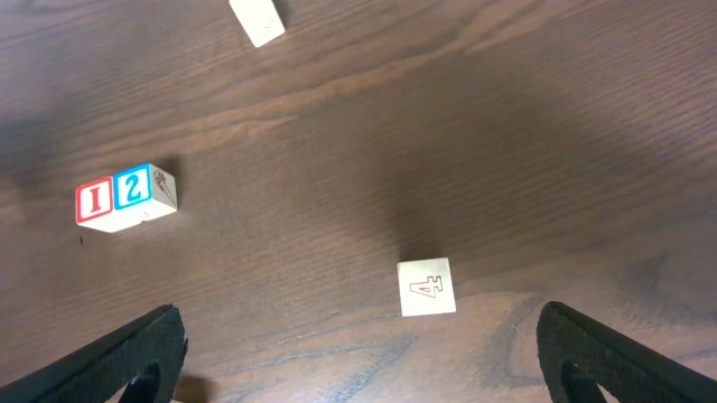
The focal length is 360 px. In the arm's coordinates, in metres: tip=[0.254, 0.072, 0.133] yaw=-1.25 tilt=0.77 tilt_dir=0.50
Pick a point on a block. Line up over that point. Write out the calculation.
Block: at (424, 274)
Spot straight below the gripper: (396, 328)
Error right in the picture ≈ 0.018 m
Error up in the picture ≈ 0.029 m
Picture right, in the arm's axes = (cos(yaw), sin(yaw)) = (cos(-1.25), sin(-1.25)) = (0.315, -0.949)
Picture up, in the arm's axes = (-sin(yaw), cos(yaw)) = (0.949, 0.315)
Move = error right × picture right + error up × picture up = 0.018 × (0.315, -0.949) + 0.029 × (0.949, 0.315) = (0.033, -0.008) m
Target = tip + move = (0.254, 0.072) + (0.033, -0.008) = (0.287, 0.064) m
Length of the move = √(0.033² + (-0.008)²) = 0.034 m
Lined up already (within 0.02 m)? 0.034 ≥ 0.02, so no
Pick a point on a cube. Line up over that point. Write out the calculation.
Cube: at (128, 197)
Spot straight below the gripper: (396, 328)
Error right in the picture ≈ -0.183 m
Error up in the picture ≈ 0.085 m
Picture right, in the arm's axes = (cos(yaw), sin(yaw)) = (cos(-1.25), sin(-1.25)) = (0.315, -0.949)
Picture up, in the arm's axes = (-sin(yaw), cos(yaw)) = (0.949, 0.315)
Move = error right × picture right + error up × picture up = -0.183 × (0.315, -0.949) + 0.085 × (0.949, 0.315) = (0.023, 0.200) m
Target = tip + move = (0.254, 0.072) + (0.023, 0.200) = (0.277, 0.272) m
Length of the move = √(0.023² + 0.200²) = 0.201 m
Lined up already (within 0.02 m)? 0.201 ≥ 0.02, so no
